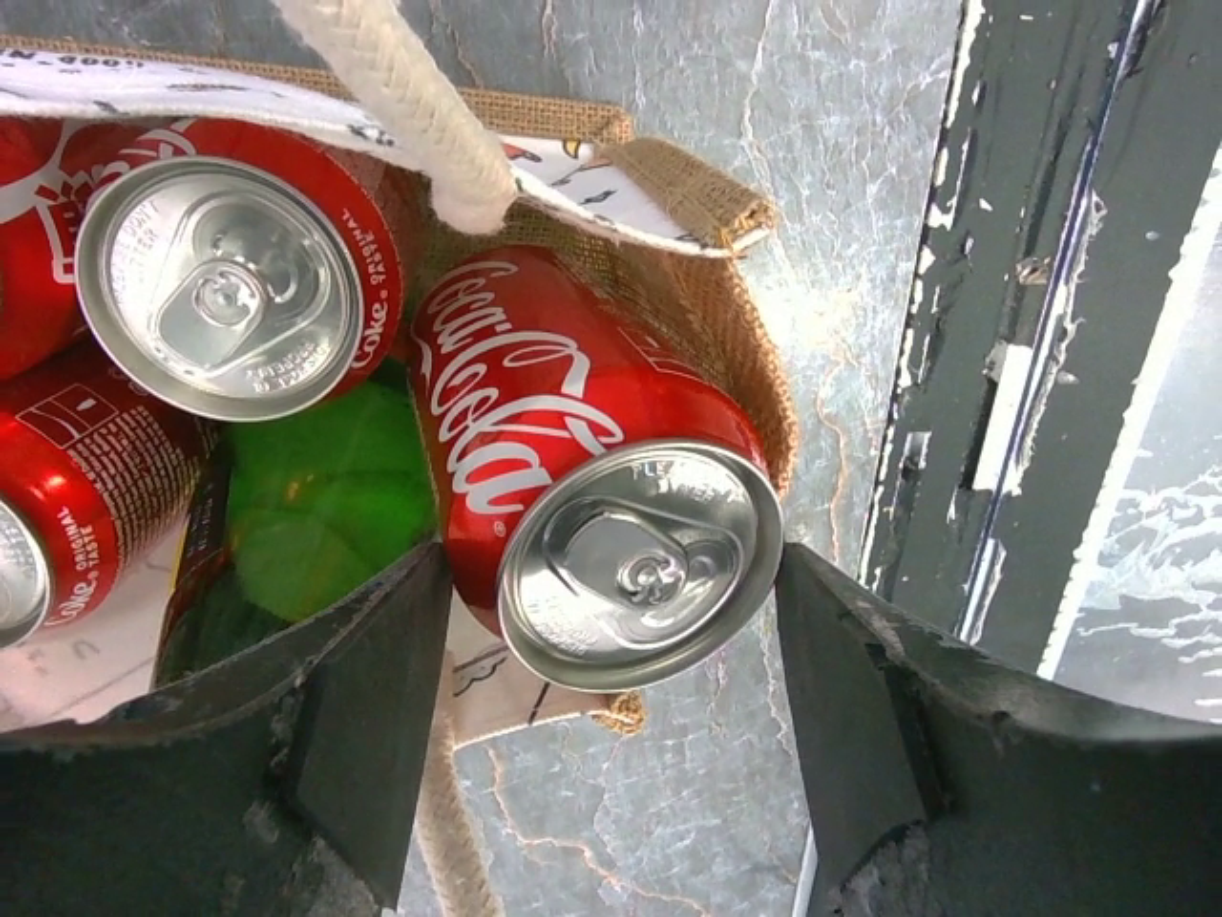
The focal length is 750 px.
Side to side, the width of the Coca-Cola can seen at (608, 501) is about six centimetres.
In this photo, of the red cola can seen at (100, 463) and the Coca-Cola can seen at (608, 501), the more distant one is the red cola can.
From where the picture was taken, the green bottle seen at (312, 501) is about seventeen centimetres away.
